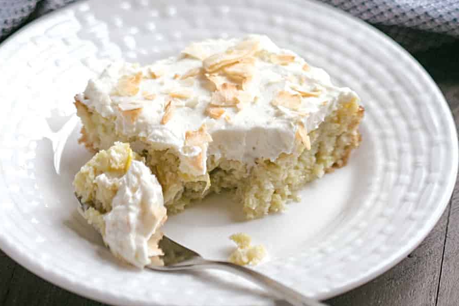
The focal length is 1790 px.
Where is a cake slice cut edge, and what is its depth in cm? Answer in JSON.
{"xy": [224, 122], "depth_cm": 54.3}
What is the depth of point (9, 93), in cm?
57.7
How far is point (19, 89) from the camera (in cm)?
58.0
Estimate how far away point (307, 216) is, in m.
0.55
